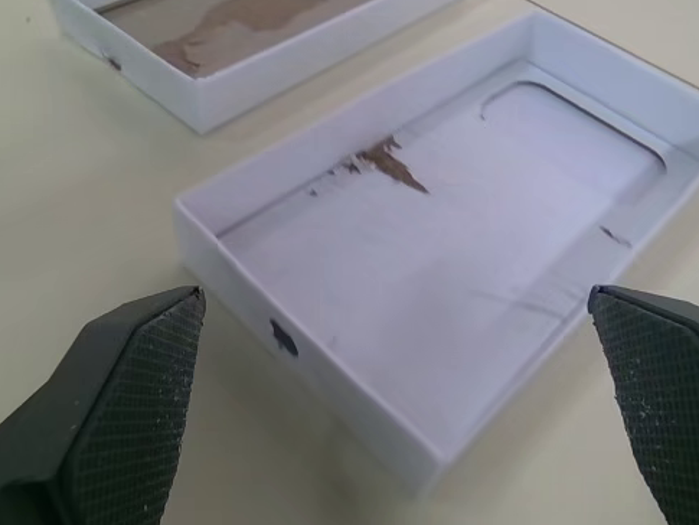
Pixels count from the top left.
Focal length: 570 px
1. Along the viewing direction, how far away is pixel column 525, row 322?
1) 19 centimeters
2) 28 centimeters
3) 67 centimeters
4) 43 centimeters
1)
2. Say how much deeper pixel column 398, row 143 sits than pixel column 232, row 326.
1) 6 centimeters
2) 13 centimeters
1)
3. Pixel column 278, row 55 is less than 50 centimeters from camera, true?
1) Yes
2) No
1)
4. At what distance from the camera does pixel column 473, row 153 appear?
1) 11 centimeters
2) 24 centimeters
2)
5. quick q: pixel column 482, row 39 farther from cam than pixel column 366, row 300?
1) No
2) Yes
2)
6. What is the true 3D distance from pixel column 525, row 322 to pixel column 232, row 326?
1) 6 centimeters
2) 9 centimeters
2)
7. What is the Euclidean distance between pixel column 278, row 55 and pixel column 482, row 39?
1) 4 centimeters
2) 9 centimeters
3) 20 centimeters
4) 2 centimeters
2)
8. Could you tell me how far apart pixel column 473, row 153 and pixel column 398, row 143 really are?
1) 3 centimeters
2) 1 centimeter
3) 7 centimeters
1)
